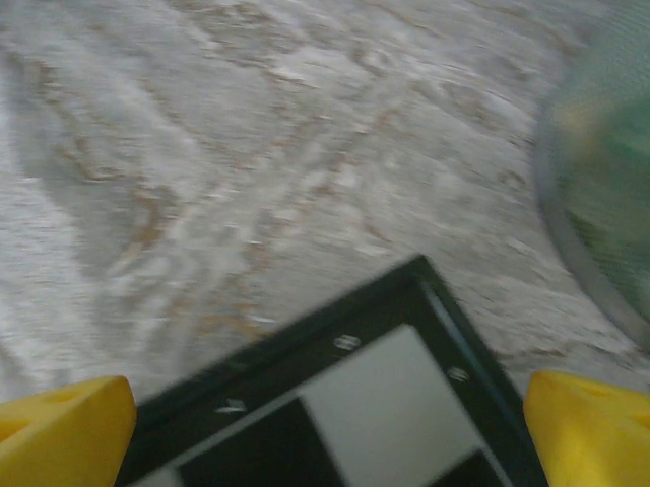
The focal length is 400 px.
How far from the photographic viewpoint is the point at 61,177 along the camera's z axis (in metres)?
0.179

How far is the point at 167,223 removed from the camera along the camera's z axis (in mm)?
176

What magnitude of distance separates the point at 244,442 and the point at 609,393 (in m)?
0.090

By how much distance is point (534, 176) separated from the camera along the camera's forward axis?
8.15 inches

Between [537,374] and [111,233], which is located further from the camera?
[111,233]

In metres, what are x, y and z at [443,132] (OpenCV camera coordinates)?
(0.063, -0.060, 0.212)

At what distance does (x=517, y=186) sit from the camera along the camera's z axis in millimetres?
204

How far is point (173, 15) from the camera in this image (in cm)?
22.3

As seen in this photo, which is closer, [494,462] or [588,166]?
[494,462]

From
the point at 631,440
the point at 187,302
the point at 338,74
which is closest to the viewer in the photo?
the point at 631,440

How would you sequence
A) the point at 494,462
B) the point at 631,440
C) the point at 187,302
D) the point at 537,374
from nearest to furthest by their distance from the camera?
the point at 631,440, the point at 537,374, the point at 494,462, the point at 187,302

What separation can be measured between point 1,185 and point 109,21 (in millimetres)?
108

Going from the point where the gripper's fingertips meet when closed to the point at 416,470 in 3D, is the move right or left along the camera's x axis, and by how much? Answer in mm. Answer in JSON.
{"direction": "right", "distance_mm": 25}

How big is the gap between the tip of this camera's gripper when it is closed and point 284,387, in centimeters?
2.8

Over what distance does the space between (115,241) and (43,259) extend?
2.9 cm

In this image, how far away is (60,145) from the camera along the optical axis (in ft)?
0.606

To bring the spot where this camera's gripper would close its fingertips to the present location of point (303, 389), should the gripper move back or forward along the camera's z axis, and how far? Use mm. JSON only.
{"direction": "forward", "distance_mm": 24}

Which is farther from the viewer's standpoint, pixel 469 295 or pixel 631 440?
pixel 469 295

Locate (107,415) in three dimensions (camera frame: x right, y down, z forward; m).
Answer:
(-0.046, 0.036, 0.083)

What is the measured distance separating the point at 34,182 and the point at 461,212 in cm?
19.9

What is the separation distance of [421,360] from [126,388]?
83 millimetres

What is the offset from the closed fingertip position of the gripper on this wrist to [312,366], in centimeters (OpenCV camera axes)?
(-0.5, 0.2, 2.7)

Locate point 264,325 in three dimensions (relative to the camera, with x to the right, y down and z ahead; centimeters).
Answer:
(-2.5, 3.3, 16.3)

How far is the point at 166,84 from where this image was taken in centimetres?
20.5

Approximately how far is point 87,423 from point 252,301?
9.1 cm

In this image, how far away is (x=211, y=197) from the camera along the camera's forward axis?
0.183 meters

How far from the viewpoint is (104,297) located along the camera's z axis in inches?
6.31
